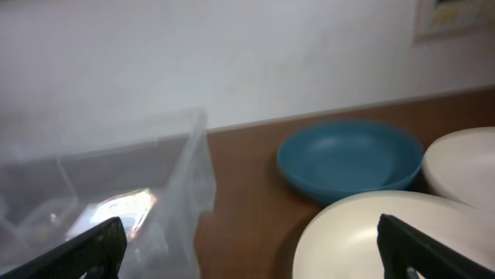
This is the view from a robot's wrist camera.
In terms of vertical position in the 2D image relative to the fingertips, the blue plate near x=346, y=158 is further up.
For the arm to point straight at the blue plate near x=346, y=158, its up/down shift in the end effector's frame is 141 millimetres down.
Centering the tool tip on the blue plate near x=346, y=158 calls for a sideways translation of 173 millimetres right.
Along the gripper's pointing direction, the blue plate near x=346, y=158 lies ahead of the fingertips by 311 millimetres.
